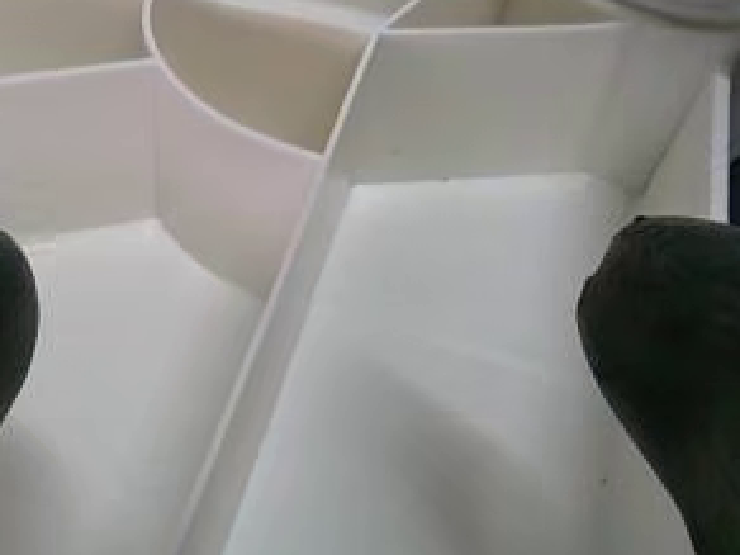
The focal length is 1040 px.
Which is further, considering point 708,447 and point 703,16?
point 703,16

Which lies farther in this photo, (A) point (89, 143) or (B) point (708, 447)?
(A) point (89, 143)

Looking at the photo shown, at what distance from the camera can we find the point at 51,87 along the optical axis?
0.545ft

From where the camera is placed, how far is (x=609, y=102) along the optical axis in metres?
0.192

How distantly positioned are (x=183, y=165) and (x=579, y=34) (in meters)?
0.072

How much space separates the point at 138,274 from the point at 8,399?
3.36 inches

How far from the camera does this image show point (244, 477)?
5.94 inches

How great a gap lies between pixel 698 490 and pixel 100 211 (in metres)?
0.123

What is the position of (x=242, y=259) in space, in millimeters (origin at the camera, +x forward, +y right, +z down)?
(179, -23, -3)

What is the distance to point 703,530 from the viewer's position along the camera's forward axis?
0.089 m

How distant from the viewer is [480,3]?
0.195 m

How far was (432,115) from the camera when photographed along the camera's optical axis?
187 mm

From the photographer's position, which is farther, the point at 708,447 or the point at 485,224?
the point at 485,224

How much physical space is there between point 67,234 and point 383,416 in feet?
0.221

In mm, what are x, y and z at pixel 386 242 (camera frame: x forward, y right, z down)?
(184, 3, -6)

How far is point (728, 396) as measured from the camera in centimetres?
8.4

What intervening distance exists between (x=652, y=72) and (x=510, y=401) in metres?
0.067

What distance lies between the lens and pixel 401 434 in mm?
158

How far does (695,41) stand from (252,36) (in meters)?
0.078

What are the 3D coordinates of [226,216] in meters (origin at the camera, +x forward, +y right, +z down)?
(0.178, -0.025, -0.011)

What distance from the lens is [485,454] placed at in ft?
0.515
